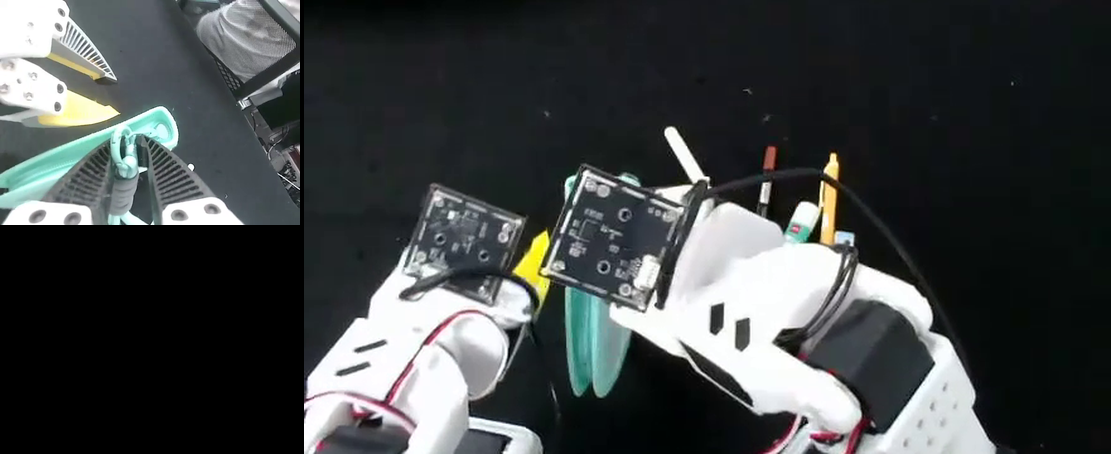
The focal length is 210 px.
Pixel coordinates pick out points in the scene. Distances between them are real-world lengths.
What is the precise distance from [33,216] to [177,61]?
457mm

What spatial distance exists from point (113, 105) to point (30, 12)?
0.271m

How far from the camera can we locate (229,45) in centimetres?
68.4

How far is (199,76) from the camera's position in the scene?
499mm

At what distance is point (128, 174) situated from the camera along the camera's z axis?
0.121 meters

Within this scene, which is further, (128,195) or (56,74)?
(56,74)

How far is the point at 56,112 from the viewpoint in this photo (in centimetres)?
12.3

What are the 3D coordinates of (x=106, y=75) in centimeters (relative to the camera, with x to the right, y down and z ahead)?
(-3.5, -3.0, 18.5)

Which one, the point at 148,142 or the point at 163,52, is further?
the point at 163,52

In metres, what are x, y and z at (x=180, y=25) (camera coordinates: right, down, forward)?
(0.087, -0.218, 0.552)

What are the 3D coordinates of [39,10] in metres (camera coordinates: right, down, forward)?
(-0.062, -0.057, 0.122)

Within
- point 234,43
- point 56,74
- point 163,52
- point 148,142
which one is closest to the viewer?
point 148,142

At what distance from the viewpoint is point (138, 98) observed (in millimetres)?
409

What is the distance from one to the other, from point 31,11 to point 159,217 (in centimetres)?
12.2

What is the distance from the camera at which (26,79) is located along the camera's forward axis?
11.2cm

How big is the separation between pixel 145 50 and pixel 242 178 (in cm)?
33.4

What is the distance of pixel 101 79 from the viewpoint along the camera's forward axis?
0.626 feet

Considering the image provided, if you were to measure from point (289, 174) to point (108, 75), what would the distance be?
1781 millimetres

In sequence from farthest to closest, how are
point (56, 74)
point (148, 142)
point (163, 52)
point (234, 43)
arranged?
point (234, 43), point (163, 52), point (56, 74), point (148, 142)

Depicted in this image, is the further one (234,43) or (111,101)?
(234,43)

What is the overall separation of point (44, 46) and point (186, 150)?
33.0cm

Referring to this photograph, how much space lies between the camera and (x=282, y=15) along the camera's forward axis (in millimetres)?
469

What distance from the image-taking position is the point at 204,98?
18.70 inches
